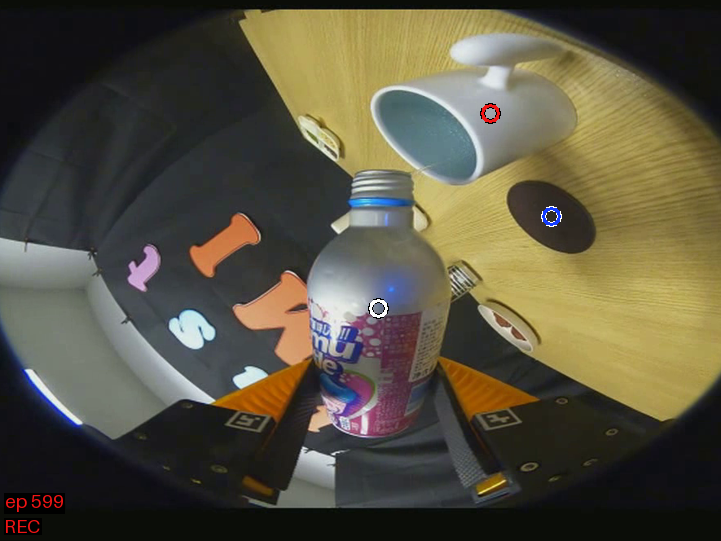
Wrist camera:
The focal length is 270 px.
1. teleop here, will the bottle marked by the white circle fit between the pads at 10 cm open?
Yes.
